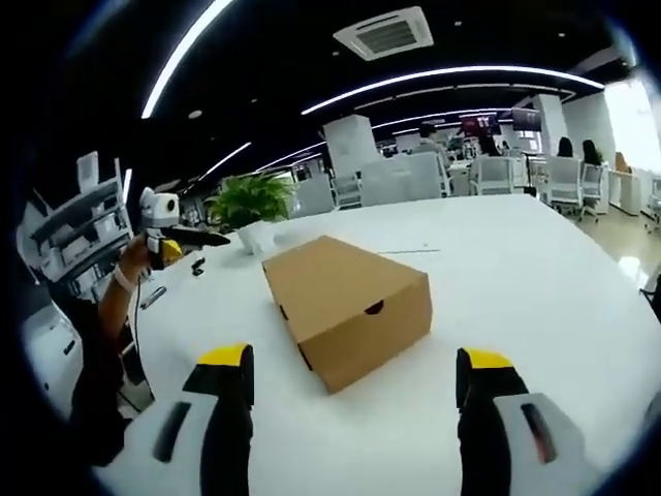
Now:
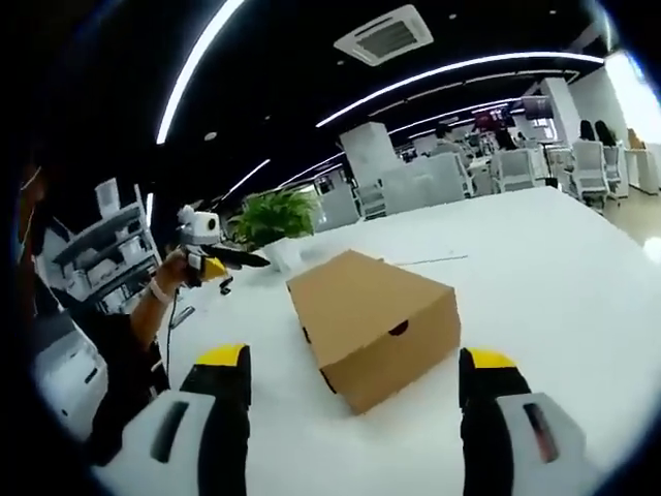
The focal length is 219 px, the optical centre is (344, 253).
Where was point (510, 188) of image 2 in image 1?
[488, 192]
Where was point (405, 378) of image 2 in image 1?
[378, 359]
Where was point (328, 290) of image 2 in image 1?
[305, 271]
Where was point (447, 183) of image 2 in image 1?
[425, 181]
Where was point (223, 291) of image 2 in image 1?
[195, 272]
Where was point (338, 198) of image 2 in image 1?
[314, 187]
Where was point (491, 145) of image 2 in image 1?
[473, 150]
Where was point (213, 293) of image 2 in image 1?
[184, 275]
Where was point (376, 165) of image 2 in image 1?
[356, 158]
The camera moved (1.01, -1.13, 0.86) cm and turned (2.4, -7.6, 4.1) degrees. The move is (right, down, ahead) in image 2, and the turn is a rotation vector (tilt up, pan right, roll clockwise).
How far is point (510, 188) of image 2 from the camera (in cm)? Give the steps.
Same point in image 1: (488, 192)
Lens distortion: too large to triangulate
Depth ≈ 187.5 cm
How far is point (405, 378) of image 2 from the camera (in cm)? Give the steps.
Same point in image 1: (378, 359)
Lens distortion: too large to triangulate
Depth ≈ 20.5 cm
